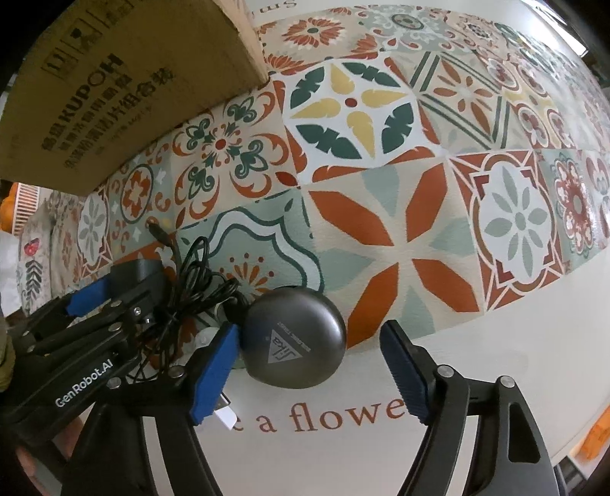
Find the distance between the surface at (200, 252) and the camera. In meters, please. 0.142 m.
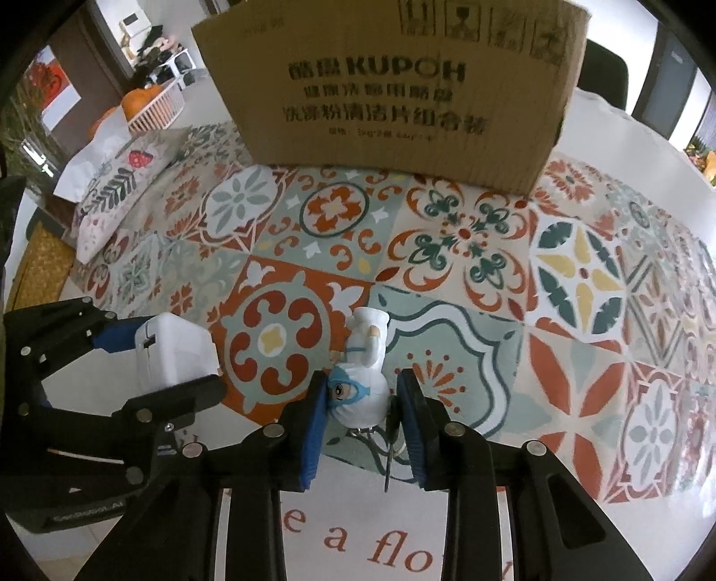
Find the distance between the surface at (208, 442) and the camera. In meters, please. 0.139 m.
